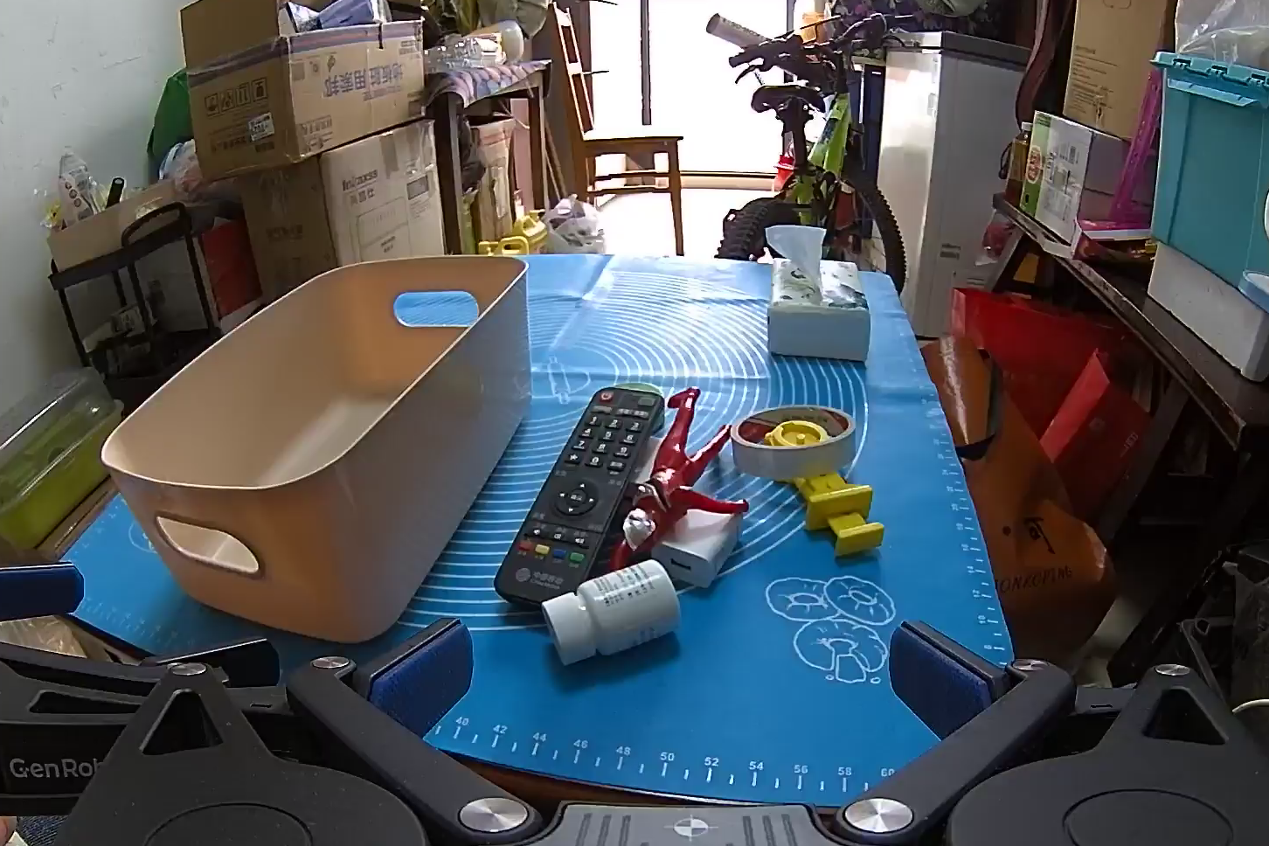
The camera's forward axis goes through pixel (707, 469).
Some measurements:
Input: in camera coordinates (x right, y down, z forward), what is the position of the tape roll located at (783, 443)? use cm.
Output: (5.8, -2.2, 41.9)
